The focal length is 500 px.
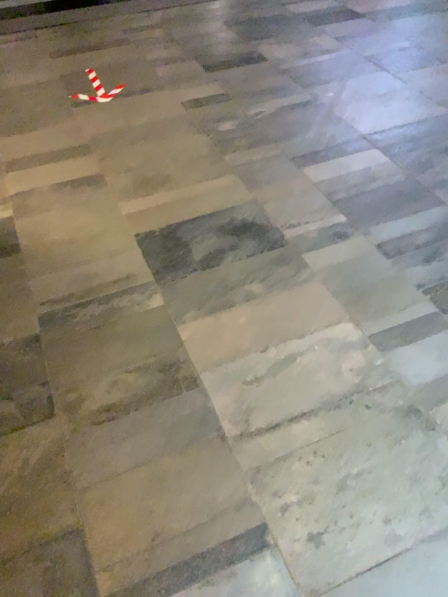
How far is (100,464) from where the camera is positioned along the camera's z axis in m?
1.45

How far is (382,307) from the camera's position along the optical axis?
1835mm

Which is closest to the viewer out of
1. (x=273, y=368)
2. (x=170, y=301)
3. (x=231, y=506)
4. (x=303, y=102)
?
(x=231, y=506)

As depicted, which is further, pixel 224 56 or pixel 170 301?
pixel 224 56

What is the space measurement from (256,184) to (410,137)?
37.0 inches

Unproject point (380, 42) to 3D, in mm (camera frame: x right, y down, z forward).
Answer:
(1143, -1820, 3602)

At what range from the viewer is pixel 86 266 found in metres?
2.04

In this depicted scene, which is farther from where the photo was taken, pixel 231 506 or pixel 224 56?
pixel 224 56

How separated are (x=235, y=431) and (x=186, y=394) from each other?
0.21 meters

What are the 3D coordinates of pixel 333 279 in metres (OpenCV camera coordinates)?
(0.43, -0.05, 1.94)

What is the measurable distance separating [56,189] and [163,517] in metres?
1.69

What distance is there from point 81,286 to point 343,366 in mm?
1036

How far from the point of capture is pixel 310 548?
128cm

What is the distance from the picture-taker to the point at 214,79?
3.26m

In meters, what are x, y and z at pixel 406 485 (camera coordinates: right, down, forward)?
(0.51, 0.54, 1.39)

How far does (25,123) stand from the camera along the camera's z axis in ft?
9.50

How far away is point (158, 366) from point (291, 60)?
263 cm

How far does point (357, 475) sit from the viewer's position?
4.62 ft

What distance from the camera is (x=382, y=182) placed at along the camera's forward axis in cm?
239

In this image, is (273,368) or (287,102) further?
(287,102)

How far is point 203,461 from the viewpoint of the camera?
1.44m

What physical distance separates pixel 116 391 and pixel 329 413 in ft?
2.24

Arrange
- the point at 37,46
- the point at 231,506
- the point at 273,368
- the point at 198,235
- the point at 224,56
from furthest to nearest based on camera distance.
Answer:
the point at 37,46 > the point at 224,56 > the point at 198,235 > the point at 273,368 > the point at 231,506
